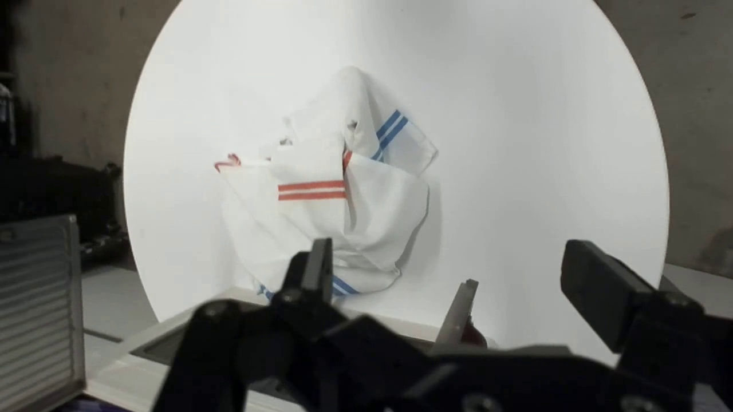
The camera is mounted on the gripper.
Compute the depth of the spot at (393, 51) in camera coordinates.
About 61.4 cm.
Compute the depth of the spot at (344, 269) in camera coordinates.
About 62.1 cm.
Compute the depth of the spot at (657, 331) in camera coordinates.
About 9.5 cm.
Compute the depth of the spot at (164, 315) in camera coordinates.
About 85.0 cm.
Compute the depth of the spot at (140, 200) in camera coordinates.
About 82.9 cm.
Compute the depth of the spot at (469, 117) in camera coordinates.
About 59.1 cm.
